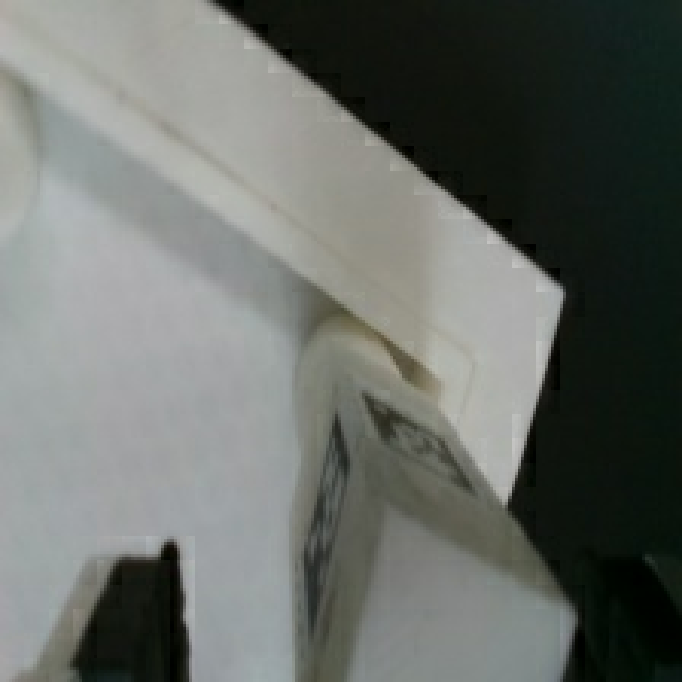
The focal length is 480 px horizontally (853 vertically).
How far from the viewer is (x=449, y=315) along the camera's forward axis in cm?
13.5

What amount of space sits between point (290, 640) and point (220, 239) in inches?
3.24

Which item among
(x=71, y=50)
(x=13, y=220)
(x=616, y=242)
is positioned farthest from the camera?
(x=616, y=242)

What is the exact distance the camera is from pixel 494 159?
0.160 metres

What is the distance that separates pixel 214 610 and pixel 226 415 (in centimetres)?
3.9

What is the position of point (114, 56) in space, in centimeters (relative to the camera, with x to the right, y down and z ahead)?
(-5.5, -3.8, 11.5)

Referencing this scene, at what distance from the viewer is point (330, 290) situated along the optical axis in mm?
129

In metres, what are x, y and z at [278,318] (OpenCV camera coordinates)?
(-0.022, -0.003, 0.154)

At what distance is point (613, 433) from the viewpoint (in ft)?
0.590

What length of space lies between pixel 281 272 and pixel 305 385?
24mm

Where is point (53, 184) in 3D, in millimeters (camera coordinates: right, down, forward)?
(-85, -25, 140)

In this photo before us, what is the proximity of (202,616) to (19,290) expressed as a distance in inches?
3.17

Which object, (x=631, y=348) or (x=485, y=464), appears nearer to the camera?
(x=485, y=464)

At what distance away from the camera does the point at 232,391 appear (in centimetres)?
15.5

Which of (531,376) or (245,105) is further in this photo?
(531,376)

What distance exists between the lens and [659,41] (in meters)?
0.164

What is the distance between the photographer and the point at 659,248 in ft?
0.568

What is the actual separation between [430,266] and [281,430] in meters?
0.060

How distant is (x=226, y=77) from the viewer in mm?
119

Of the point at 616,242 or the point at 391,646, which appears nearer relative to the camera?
the point at 391,646

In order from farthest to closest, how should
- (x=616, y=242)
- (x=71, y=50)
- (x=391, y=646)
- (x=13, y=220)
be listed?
(x=616, y=242)
(x=13, y=220)
(x=71, y=50)
(x=391, y=646)

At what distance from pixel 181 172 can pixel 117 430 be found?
2.35 inches

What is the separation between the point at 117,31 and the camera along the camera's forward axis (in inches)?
4.51
